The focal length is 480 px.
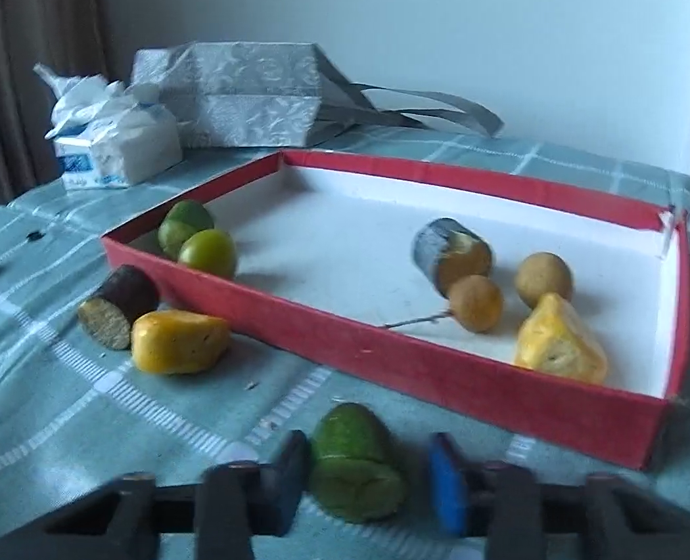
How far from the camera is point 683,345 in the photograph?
151mm

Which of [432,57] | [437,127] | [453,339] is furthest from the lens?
[432,57]

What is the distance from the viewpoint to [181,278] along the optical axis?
23.9cm

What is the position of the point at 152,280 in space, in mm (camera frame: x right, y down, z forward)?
(-106, -1, 255)

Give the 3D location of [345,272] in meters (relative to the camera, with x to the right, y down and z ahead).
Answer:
(0.001, -0.004, 0.284)

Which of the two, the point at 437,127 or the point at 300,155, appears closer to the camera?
the point at 300,155

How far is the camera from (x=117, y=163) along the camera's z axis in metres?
0.477

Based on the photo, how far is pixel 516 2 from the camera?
58.6 centimetres

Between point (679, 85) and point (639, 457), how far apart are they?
606 mm

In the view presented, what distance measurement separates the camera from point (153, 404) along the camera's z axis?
7.96 inches

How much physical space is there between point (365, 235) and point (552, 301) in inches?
5.99

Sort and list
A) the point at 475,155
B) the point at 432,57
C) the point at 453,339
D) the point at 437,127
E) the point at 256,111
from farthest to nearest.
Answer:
the point at 432,57, the point at 437,127, the point at 256,111, the point at 475,155, the point at 453,339

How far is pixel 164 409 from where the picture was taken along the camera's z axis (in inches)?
7.81

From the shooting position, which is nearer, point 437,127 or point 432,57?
point 437,127

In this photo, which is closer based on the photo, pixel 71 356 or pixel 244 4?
pixel 71 356

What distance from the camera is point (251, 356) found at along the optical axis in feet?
0.737

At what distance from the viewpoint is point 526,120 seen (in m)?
0.666

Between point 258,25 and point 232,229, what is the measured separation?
653mm

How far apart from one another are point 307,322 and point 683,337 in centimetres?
15.2

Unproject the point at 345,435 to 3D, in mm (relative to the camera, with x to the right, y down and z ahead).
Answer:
(0, 47, 143)

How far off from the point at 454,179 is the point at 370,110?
306mm

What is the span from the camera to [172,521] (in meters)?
0.081

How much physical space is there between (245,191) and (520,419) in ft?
0.957
